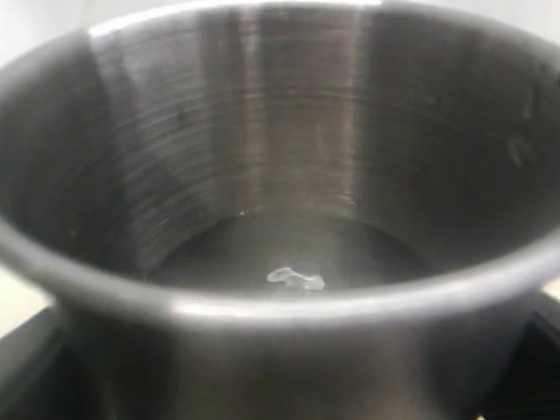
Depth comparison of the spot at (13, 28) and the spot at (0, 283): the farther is the spot at (13, 28).
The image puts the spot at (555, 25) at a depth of 0.418 m.
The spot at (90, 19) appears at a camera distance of 0.296 m.
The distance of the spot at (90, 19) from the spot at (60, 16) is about 0.015 m.
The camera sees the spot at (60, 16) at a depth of 0.290 m.
